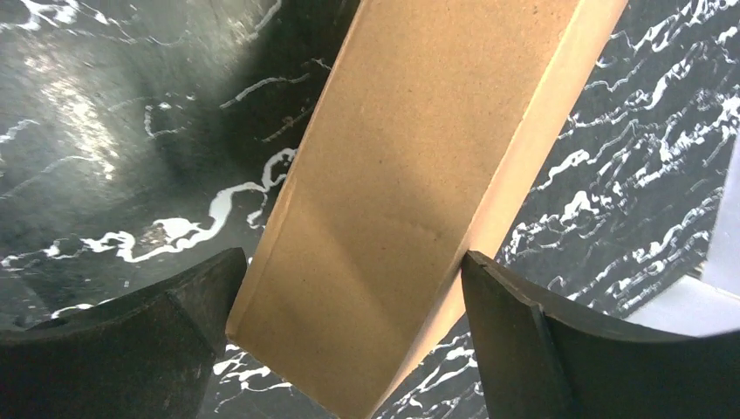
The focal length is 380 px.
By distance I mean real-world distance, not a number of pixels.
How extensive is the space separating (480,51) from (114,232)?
208mm

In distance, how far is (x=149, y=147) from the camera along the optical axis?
0.200 meters

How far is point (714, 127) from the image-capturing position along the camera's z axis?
44.7cm

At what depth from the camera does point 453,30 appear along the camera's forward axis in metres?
0.107

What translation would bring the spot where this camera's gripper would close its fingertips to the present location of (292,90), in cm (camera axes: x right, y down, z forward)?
(-3.8, -9.0, 7.3)

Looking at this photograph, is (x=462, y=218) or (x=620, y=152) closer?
(x=462, y=218)

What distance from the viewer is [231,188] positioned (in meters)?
0.227

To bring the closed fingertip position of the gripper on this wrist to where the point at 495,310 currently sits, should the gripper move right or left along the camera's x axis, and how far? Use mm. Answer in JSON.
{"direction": "right", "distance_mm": 44}

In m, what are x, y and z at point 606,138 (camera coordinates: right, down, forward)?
(0.231, -0.073, 0.367)

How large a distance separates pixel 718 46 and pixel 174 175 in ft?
1.745

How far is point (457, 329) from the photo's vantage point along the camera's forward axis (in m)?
0.372

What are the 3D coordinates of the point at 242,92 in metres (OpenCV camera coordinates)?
(-0.072, -0.068, 0.210)

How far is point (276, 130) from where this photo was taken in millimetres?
226

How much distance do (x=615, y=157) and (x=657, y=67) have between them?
9.1 centimetres

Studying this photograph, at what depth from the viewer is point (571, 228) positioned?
393 mm

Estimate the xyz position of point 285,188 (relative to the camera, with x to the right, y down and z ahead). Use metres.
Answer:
(-0.028, -0.008, 0.123)

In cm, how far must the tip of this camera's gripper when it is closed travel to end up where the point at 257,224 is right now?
11.4

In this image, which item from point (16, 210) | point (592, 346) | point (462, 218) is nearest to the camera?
point (592, 346)

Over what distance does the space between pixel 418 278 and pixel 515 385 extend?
1.49 inches

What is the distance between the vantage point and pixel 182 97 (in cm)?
19.9

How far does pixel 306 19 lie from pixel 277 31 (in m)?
0.018

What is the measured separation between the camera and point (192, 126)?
0.206 m

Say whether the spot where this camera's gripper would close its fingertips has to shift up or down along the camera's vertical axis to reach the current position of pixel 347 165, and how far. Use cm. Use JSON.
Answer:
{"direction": "up", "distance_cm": 3.2}

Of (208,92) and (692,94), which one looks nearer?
(208,92)

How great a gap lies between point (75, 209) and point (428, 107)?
0.636 ft

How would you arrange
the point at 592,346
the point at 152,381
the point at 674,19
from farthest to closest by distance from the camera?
1. the point at 674,19
2. the point at 152,381
3. the point at 592,346

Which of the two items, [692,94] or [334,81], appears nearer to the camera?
[334,81]
